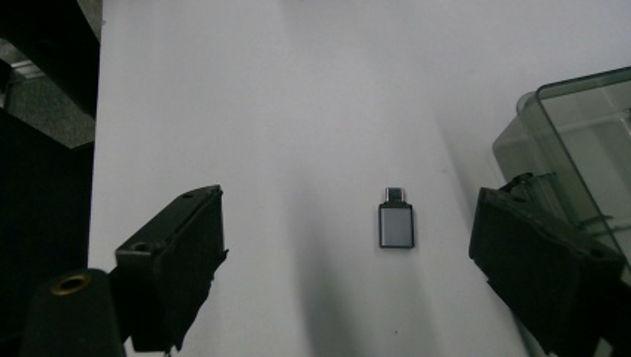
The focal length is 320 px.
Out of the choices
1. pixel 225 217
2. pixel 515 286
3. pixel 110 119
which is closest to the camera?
pixel 515 286

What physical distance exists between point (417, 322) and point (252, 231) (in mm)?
80

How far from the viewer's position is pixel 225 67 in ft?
0.606

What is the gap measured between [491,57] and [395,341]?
0.148 metres

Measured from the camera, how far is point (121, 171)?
168 mm

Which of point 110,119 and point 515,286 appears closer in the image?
point 515,286

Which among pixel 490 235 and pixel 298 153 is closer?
pixel 490 235

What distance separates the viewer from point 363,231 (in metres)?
0.144

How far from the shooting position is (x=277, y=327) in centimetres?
13.4

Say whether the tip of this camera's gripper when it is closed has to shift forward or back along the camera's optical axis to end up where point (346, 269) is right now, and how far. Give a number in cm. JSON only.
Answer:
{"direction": "forward", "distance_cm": 2.7}

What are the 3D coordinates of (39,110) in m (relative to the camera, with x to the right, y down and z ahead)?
(-0.792, -0.194, 0.923)

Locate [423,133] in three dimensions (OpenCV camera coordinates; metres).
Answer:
(0.053, -0.022, 0.157)

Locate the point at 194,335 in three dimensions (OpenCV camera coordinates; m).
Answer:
(-0.051, 0.067, 0.137)

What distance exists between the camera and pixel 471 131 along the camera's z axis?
155 millimetres

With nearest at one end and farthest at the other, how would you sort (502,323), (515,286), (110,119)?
1. (515,286)
2. (502,323)
3. (110,119)

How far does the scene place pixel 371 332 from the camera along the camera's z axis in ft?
0.426

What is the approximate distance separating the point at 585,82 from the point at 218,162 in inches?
6.09

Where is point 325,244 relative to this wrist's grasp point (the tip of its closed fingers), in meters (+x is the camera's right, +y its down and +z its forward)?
(-0.004, 0.023, 0.032)

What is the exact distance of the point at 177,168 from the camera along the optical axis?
165 millimetres

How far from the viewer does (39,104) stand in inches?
36.61

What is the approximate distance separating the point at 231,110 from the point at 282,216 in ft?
0.216

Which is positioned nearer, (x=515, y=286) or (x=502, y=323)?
(x=515, y=286)

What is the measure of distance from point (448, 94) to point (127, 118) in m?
0.174

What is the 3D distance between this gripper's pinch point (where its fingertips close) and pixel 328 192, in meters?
0.040

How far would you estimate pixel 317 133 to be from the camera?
163 mm

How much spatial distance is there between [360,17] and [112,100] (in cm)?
15.2

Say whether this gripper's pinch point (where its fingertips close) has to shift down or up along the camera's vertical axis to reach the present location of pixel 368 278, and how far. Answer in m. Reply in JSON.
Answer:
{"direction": "down", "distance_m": 0.036}
